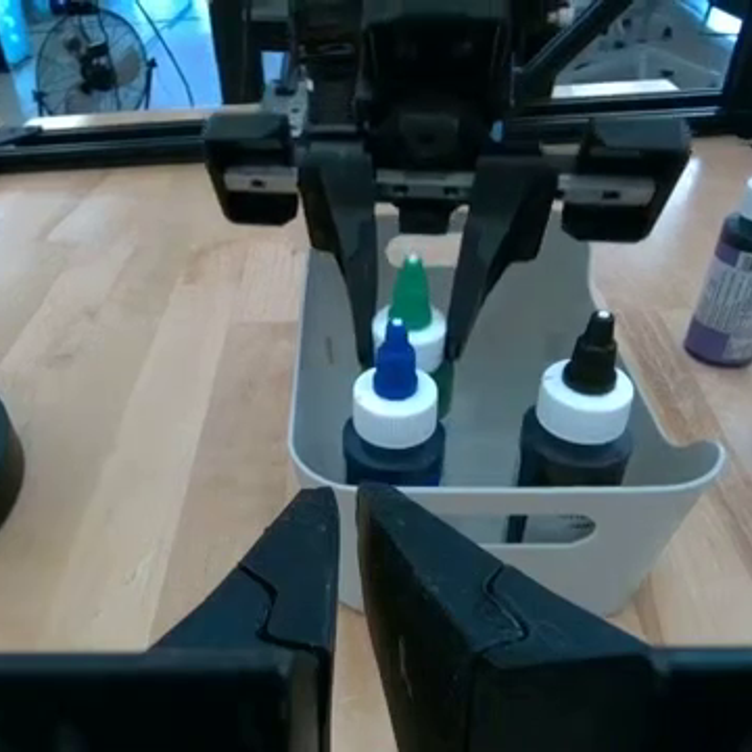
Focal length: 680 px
Measuring sideways from the purple bottle located at x=750, y=260, which edge of the frame, left or right, could a ruler reach in the shortest distance?
[A] right
[B] left
-> [A] right
If this photo were rotated a quarter turn clockwise, which part would the purple bottle located at x=750, y=260 end up in, bottom or top?
[A] top
[B] bottom
-> [B] bottom
When rendering a z-buffer whose values increase with distance from the camera, which has the larger value, the blue-tipped food coloring bottle located at x=395, y=410 or the purple bottle located at x=750, y=260?
[A] the blue-tipped food coloring bottle
[B] the purple bottle
-> [B] the purple bottle
